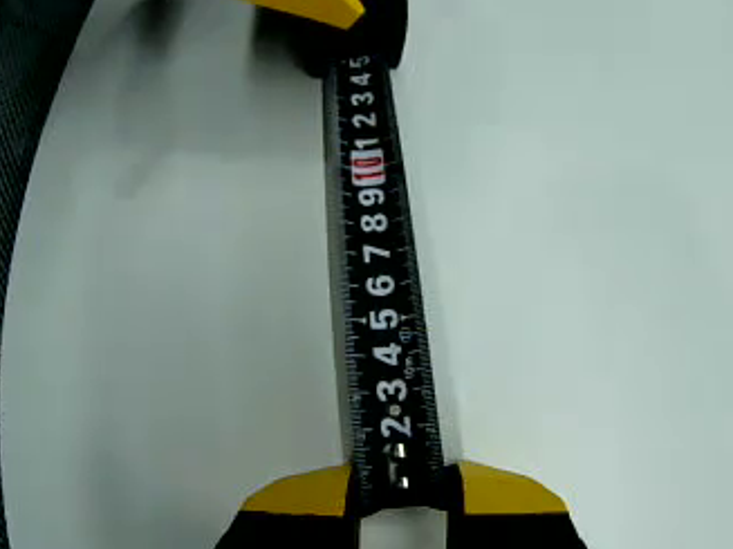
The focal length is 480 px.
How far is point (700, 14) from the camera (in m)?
0.193
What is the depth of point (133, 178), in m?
0.167
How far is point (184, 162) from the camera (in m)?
0.168
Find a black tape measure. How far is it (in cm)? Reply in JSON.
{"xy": [395, 453], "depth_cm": 10.8}
